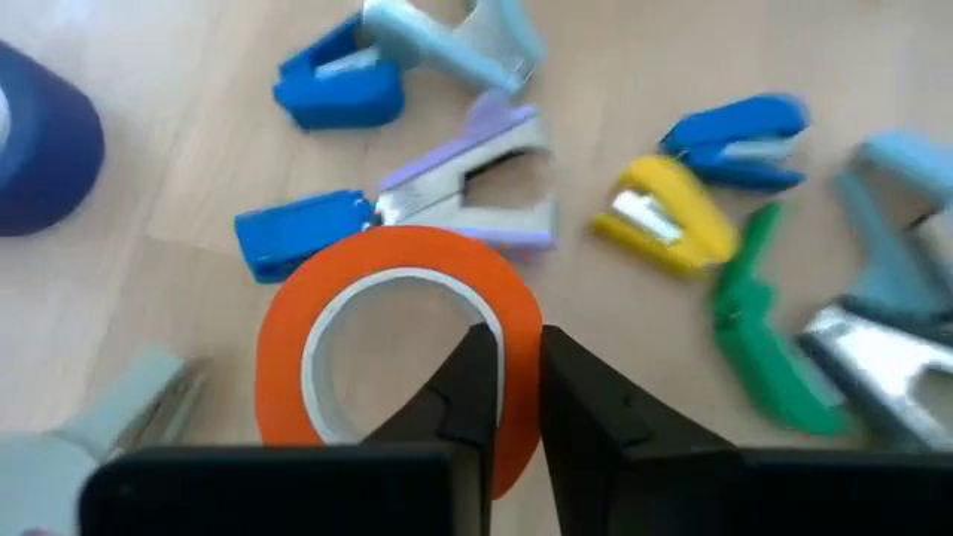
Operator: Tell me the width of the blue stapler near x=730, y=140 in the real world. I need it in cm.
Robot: Approximately 2.4 centimetres
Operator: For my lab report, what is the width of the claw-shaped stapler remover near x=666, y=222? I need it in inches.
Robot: Approximately 1.0 inches
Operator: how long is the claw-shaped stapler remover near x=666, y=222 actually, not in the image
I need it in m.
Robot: Approximately 0.038 metres
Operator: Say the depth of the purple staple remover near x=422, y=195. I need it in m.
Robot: Approximately 0.146 metres
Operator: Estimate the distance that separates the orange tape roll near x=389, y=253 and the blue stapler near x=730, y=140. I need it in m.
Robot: Approximately 0.108 metres
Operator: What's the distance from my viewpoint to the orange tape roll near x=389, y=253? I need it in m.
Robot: Approximately 0.103 metres
